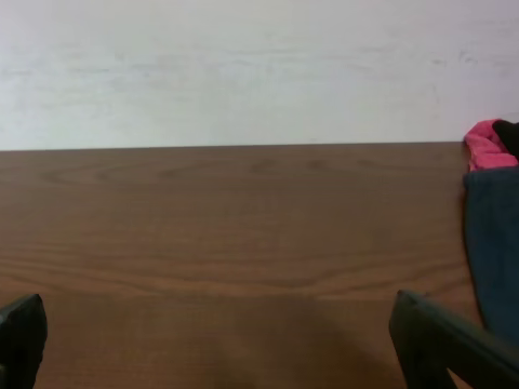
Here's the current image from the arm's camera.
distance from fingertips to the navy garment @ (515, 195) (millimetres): 429
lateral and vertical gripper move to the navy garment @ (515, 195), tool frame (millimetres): right by 321; down by 86
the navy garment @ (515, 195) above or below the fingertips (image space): above
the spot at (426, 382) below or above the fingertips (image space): below
